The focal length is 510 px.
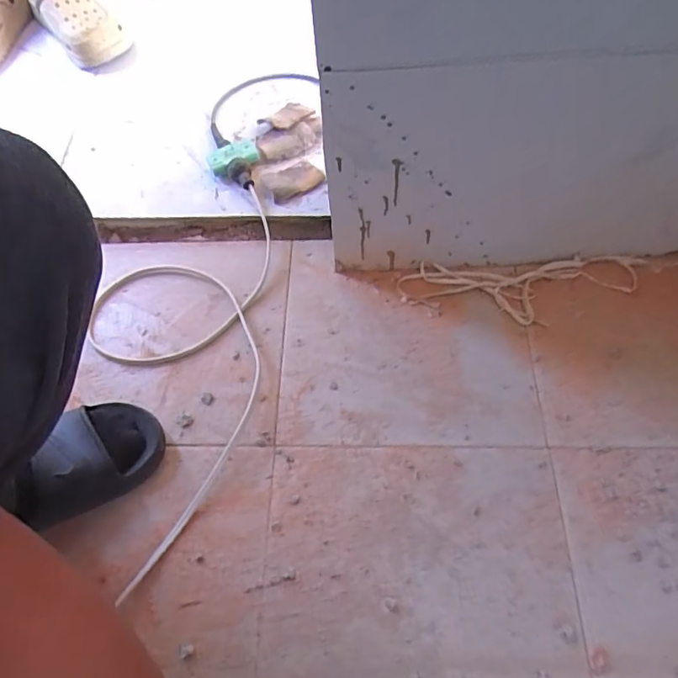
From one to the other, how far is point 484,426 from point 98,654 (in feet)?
1.442

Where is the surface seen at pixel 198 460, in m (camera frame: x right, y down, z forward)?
(-0.157, 0.136, 0.575)

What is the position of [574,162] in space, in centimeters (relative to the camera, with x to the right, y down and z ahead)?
(26.2, -19.6, 57.1)

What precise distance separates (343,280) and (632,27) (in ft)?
1.323

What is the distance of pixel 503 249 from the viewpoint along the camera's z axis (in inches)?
26.58

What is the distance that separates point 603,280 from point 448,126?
0.324 metres

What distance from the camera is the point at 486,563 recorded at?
50.8 centimetres

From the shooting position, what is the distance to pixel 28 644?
0.749 ft

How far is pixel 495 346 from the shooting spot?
634 millimetres

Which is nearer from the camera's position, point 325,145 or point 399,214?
point 325,145

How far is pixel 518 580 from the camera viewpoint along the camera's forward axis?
500 millimetres

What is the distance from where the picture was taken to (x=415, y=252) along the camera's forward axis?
672 millimetres

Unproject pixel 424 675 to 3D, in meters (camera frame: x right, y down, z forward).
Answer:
(0.077, 0.302, 0.462)

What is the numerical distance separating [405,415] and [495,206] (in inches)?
10.65

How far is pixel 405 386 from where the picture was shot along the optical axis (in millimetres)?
610

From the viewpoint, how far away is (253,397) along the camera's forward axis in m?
0.606

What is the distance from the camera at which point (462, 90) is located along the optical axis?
0.478 meters

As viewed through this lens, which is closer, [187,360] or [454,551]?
[454,551]

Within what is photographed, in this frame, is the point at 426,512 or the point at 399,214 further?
the point at 399,214

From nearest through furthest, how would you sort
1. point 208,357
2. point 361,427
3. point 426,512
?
point 426,512 < point 361,427 < point 208,357

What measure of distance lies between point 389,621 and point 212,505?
0.696 ft

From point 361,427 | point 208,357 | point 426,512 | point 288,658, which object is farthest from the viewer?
point 208,357

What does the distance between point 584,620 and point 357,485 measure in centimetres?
24.4
